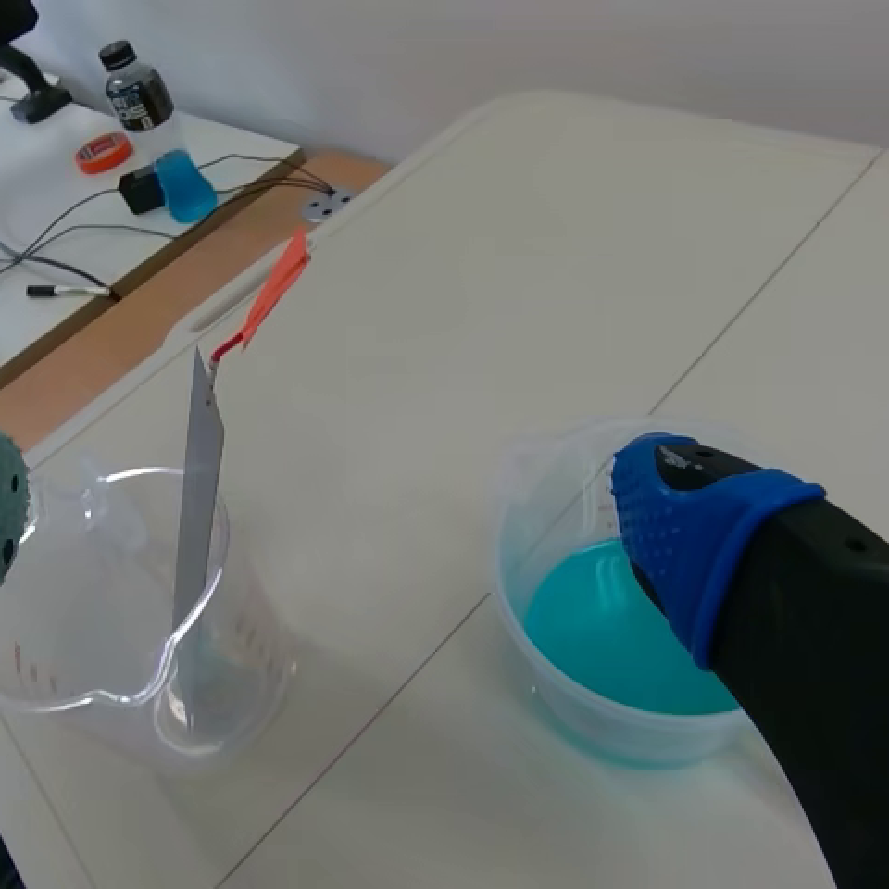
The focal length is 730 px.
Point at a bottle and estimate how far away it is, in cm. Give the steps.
Location: (143, 106)
Opposite edges: (134, 142), (177, 120)
Size in the image = sqrt((177 - 134)^2 + (142 - 120)^2) = 48 px
Actual size: about 6.0 cm
Depth = focal length * actual size / size in the image = 730 * 6.0 / 48 = 91.2 cm
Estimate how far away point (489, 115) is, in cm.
53.8
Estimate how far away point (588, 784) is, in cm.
24.9
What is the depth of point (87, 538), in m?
0.278
